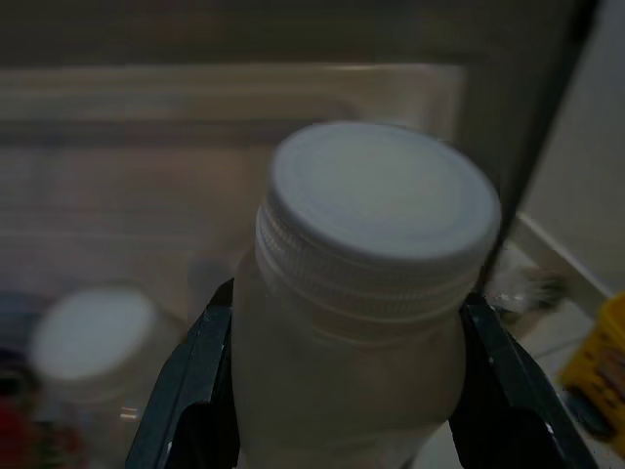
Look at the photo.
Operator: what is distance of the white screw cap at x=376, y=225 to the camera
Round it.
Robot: Approximately 2 inches
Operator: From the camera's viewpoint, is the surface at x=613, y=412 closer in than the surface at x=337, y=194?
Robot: Nope
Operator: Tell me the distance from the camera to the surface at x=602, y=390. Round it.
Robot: Approximately 33 inches
